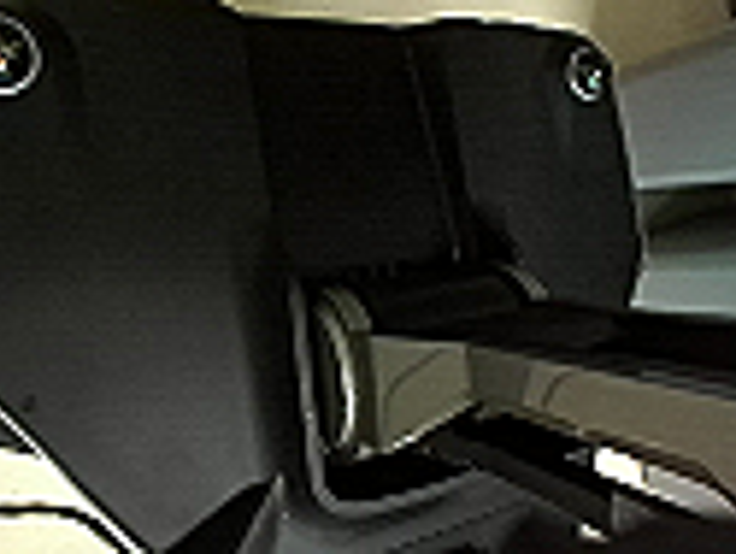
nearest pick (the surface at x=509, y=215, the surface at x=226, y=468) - The surface at x=226, y=468
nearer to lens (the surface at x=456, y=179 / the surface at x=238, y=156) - The surface at x=238, y=156
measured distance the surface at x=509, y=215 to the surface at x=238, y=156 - 26 centimeters
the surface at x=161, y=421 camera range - 38 centimeters
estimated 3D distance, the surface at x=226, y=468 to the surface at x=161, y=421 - 6 centimeters
